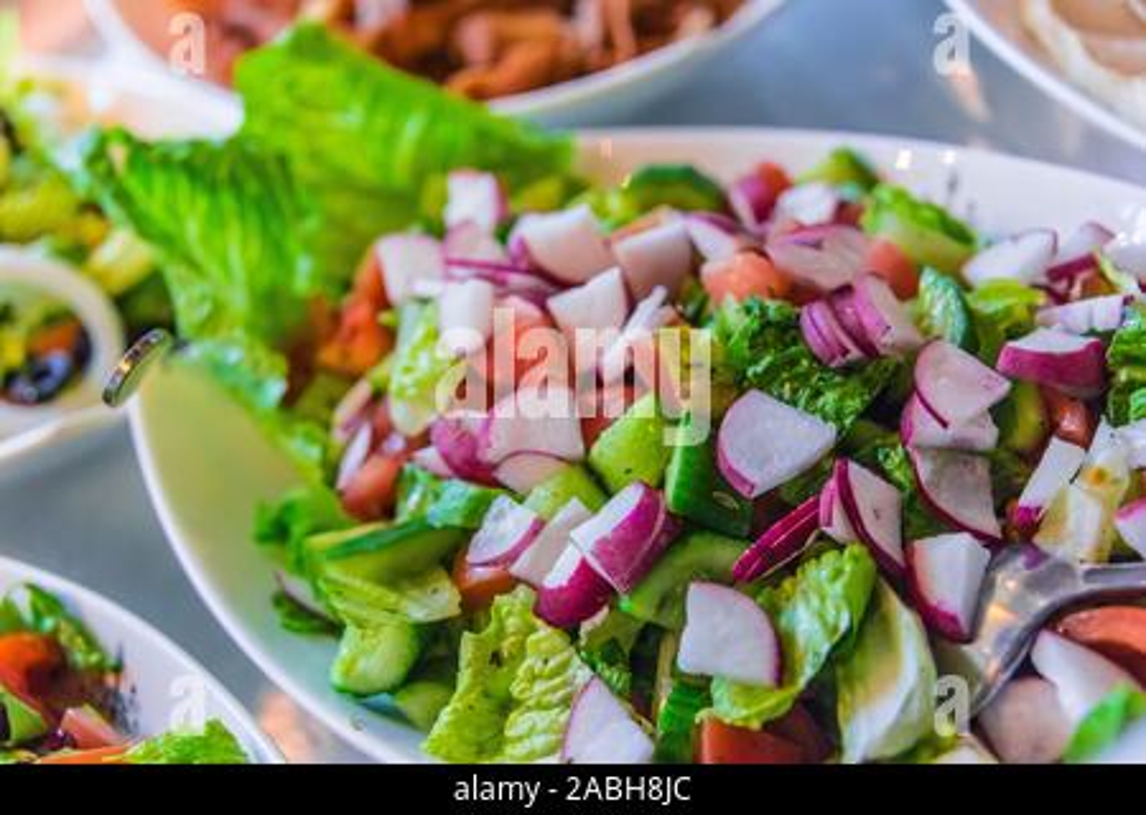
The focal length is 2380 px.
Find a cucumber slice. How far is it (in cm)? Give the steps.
Pixel: (681, 574)
Endpoints: (630, 615), (732, 538)
Size in pixels = sqrt((732 - 630)^2 + (615 - 538)^2) = 128 px
Physical size: about 3.1 cm
Depth = focal length * physical size / size in pixels = 2380 * 3.1 / 128 = 57.6 cm
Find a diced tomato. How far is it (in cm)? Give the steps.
Pixel: (744, 747)
Endpoints: (699, 739), (803, 755)
Size in pixels = sqrt((803 - 699)^2 + (755 - 739)^2) = 105 px
Physical size: about 2.4 cm
Depth = focal length * physical size / size in pixels = 2380 * 2.4 / 105 = 54.4 cm
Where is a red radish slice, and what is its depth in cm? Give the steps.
Pixel: (872, 513)
Endpoints: (844, 459), (902, 571)
Size in pixels = sqrt((902 - 844)^2 + (571 - 459)^2) = 126 px
Physical size: about 3.0 cm
Depth = focal length * physical size / size in pixels = 2380 * 3.0 / 126 = 56.7 cm
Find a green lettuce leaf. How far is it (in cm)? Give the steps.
Pixel: (803, 632)
Endpoints: (734, 724), (864, 548)
Size in pixels = sqrt((864 - 734)^2 + (724 - 548)^2) = 219 px
Physical size: about 5.1 cm
Depth = focal length * physical size / size in pixels = 2380 * 5.1 / 219 = 55.4 cm
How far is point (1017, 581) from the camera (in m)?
0.558
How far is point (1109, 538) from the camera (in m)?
0.559
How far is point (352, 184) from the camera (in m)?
0.766
